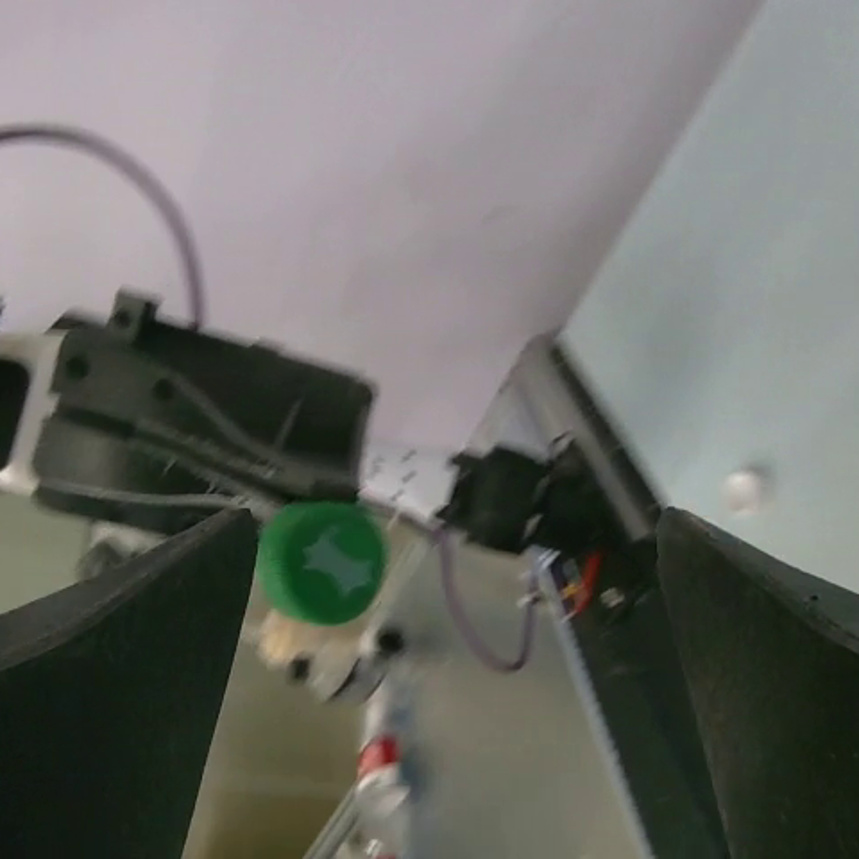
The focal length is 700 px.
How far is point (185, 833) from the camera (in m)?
0.111
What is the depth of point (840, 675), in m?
0.077
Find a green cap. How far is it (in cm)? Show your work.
Position in the image: (319, 568)
Edges: (321, 503), (321, 623)
Span in the image = 623 − 503 = 120 px
Physical span ≈ 2.8 cm
Distance = focal length × physical span / span in the image = 700 × 2.8 / 120 = 16.3 cm
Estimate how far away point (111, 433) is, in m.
0.226
